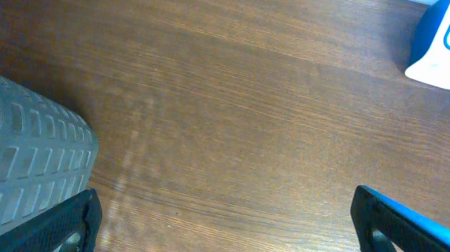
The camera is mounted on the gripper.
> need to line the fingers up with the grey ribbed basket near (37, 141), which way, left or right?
Left, that's it.
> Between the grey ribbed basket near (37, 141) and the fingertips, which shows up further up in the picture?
The grey ribbed basket near (37, 141) is further up in the picture.
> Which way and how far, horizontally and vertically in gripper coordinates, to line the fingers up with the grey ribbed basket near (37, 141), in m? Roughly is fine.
It's 0.17 metres left and 0.05 metres down.
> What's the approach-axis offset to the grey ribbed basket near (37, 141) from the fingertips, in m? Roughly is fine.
Approximately 0.12 metres.
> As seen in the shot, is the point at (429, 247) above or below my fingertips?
The point at (429, 247) appears below the fingertips in the shot.
